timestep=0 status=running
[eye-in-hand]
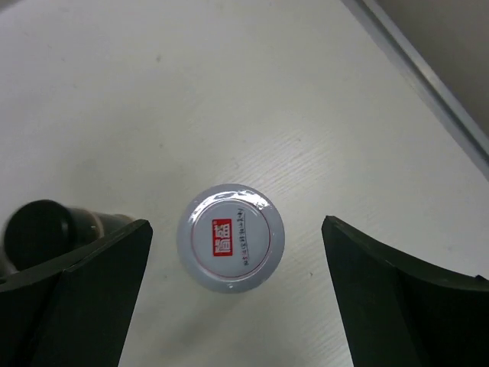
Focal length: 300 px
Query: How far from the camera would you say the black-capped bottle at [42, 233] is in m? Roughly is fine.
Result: Estimated at 0.16 meters.
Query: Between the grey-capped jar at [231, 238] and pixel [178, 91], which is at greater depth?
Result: Pixel [178, 91] is the more distant one.
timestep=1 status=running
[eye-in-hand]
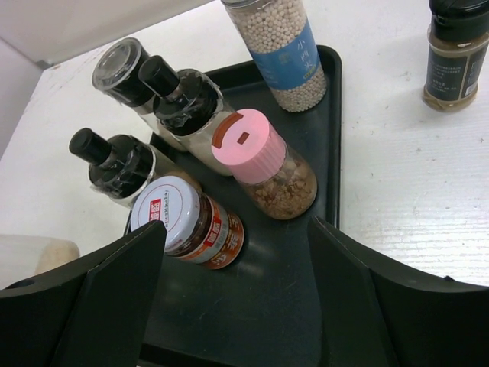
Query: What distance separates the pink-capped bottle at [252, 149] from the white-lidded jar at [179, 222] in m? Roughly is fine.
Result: I'd say 0.08 meters.
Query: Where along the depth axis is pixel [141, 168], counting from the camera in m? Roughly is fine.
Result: It's about 0.27 meters away.
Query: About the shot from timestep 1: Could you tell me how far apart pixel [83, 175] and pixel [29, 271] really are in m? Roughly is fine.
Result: I'd say 0.23 meters.
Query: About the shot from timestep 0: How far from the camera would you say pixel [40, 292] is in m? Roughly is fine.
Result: It's 0.07 meters away.
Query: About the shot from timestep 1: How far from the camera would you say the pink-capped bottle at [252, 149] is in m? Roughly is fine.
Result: Roughly 0.21 meters.
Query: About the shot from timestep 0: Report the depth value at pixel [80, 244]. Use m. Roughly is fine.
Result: Depth: 0.17 meters.
